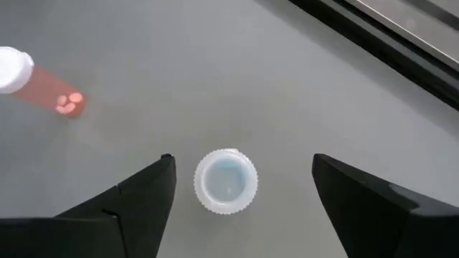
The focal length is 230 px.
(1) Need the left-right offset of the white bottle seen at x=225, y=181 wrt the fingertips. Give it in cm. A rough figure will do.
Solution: left 1 cm
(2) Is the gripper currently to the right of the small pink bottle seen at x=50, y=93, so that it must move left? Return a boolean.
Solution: true
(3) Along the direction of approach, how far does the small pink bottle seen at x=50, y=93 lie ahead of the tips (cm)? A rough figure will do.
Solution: 6 cm
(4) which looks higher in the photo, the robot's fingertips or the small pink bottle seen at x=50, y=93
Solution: the small pink bottle seen at x=50, y=93
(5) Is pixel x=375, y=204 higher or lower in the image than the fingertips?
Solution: lower
